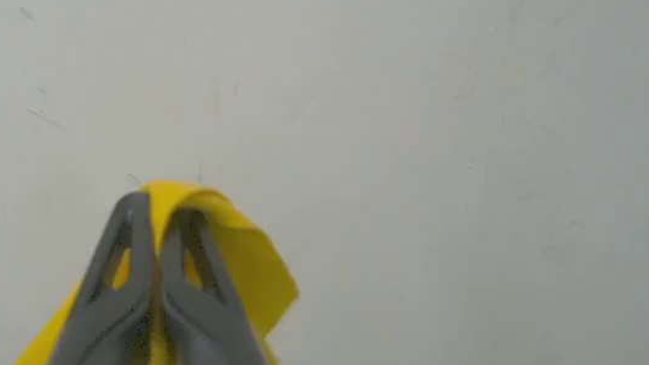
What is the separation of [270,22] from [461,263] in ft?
0.84

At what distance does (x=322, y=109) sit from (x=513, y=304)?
233 mm

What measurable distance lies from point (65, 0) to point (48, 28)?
0.100 ft

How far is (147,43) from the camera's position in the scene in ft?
1.59

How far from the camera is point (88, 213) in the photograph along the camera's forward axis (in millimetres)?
549

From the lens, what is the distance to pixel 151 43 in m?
0.48

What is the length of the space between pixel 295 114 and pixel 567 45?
0.20 metres

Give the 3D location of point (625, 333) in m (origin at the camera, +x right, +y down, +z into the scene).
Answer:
(0.239, 0.122, 0.579)

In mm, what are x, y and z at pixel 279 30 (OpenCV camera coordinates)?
(-34, -120, 478)

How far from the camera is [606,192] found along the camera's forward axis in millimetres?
522

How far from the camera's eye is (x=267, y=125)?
0.51 m

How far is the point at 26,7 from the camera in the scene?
0.47 meters

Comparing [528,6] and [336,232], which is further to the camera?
[336,232]

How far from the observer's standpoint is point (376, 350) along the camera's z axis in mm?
601

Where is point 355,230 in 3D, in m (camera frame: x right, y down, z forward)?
(0.024, 0.041, 0.546)

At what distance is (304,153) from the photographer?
1.690 feet

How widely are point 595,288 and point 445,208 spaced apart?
13.6 cm

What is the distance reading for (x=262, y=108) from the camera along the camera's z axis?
19.71 inches

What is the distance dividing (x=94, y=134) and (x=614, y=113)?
407mm
